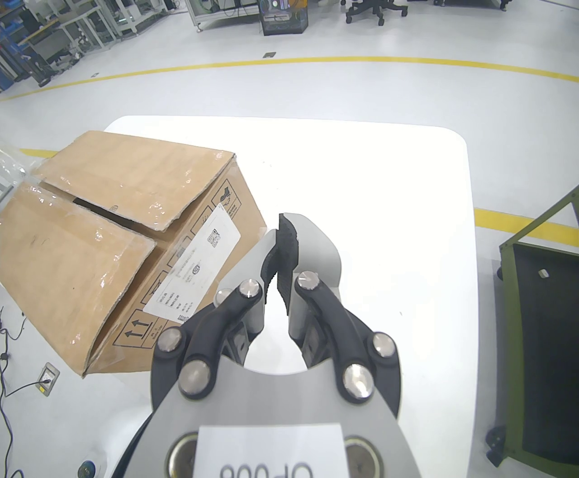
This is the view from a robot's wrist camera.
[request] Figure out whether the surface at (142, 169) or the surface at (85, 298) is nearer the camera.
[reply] surface at (85, 298)
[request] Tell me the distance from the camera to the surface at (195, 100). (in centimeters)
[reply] 185.0
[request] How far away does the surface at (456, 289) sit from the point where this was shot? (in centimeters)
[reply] 27.7
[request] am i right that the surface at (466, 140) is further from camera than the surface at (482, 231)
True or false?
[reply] true
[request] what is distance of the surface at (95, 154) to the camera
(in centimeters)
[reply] 30.0
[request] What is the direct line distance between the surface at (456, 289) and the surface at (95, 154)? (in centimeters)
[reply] 53.6
